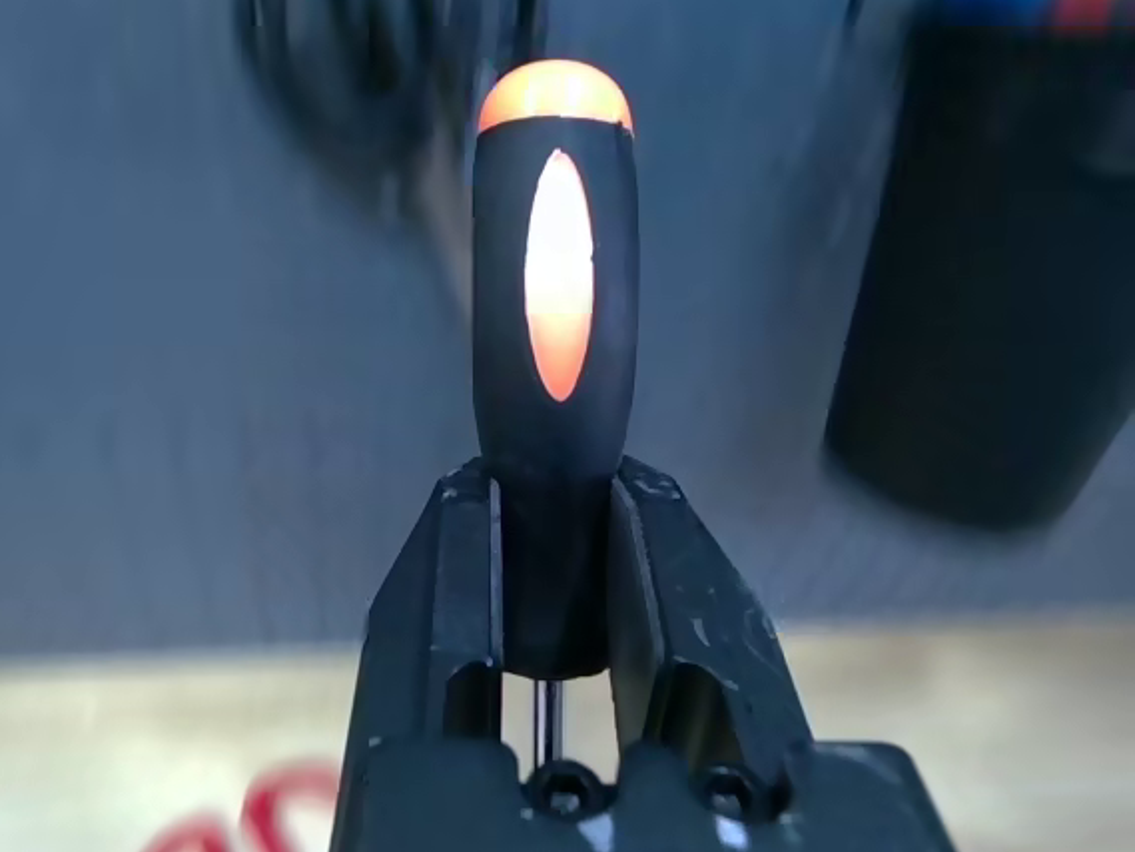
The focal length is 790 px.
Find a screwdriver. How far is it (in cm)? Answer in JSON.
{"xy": [557, 192], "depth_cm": 10.0}
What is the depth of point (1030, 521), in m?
0.194
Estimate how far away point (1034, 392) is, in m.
0.174
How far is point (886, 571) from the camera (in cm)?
37.9
